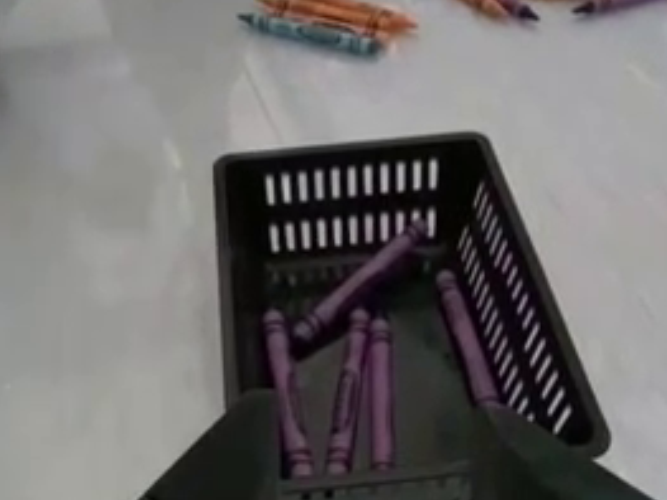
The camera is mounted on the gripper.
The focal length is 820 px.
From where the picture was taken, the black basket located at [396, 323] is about 34.1 cm away.
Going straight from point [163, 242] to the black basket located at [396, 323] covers 11.8 cm.
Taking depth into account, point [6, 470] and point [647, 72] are 39.0 cm apart.
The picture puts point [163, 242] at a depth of 38.1 cm.
